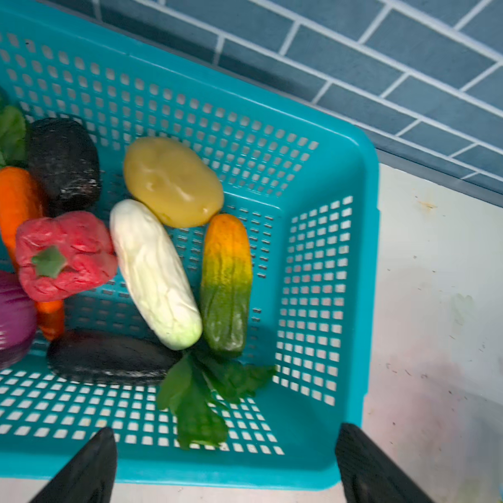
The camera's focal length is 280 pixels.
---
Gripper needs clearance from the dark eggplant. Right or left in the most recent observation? Right
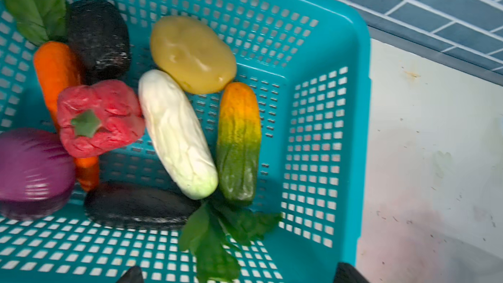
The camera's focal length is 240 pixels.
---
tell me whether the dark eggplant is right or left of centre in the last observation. Left
